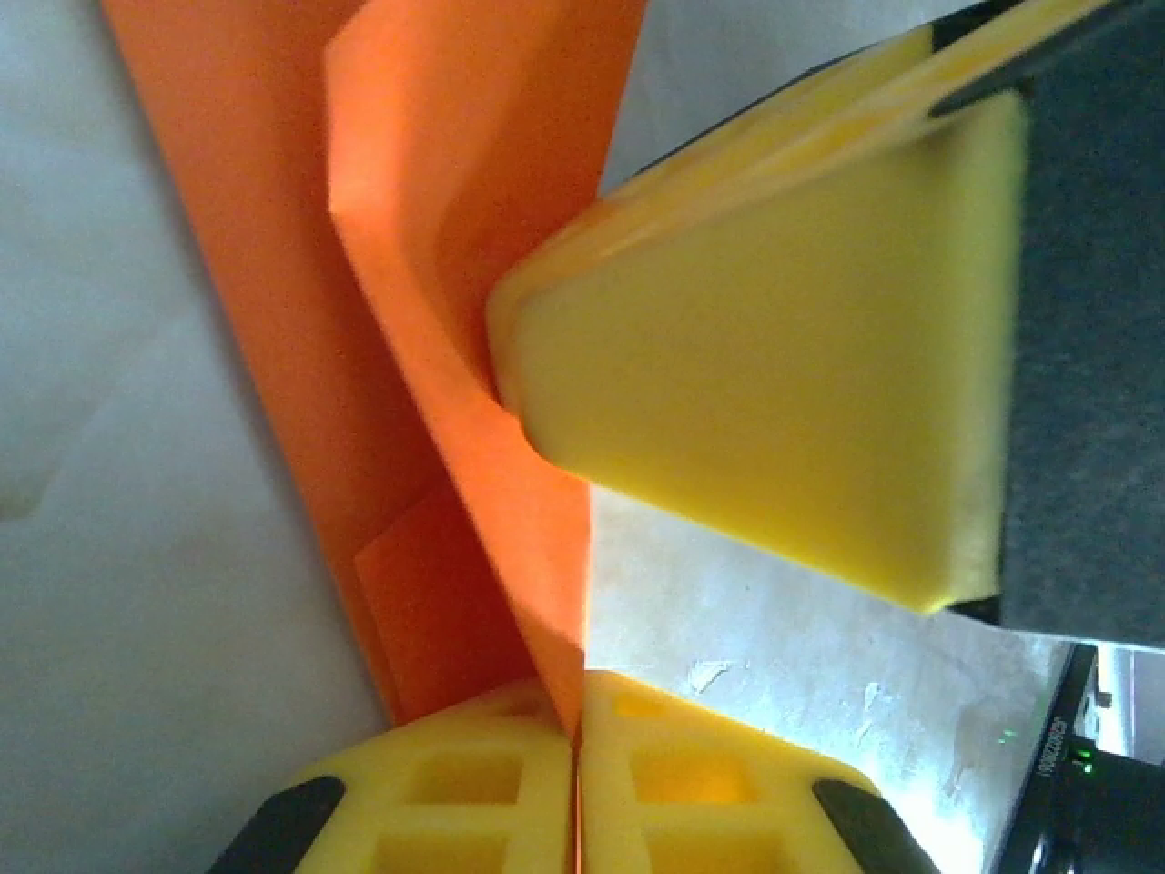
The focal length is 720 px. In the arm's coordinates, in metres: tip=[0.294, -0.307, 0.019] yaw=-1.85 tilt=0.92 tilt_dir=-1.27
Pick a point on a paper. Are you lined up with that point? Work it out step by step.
Paper: pixel (455, 274)
Where the gripper would land, going straight down: (539, 691)
Gap right in the picture ≈ -0.022 m
Gap up in the picture ≈ 0.053 m
Picture right, in the arm's axes = (cos(yaw), sin(yaw)) = (cos(-1.85), sin(-1.85)) = (-0.276, -0.961)
Picture up, in the arm's axes = (-sin(yaw), cos(yaw)) = (0.961, -0.276)
Move = gap right × picture right + gap up × picture up = -0.022 × (-0.276, -0.961) + 0.053 × (0.961, -0.276) = (0.057, 0.007) m
New position = tip + move = (0.294, -0.307) + (0.057, 0.007) = (0.351, -0.300) m
Distance to move = √(0.057² + 0.007²) = 0.057 m
Lined up (within 0.02 m)? 0.057 ≥ 0.02, so no
